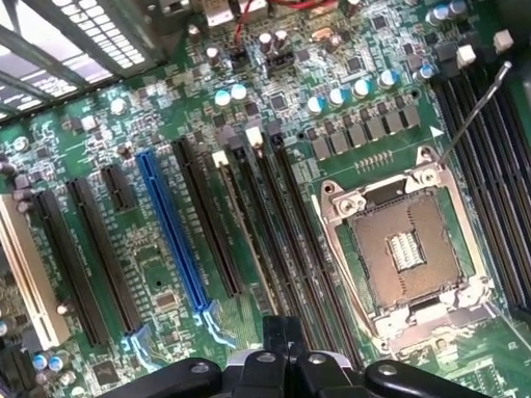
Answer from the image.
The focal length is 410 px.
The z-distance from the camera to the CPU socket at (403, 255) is 0.226 m.
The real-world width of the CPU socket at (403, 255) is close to 0.079 m.
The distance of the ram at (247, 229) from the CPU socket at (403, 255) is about 0.088 m.
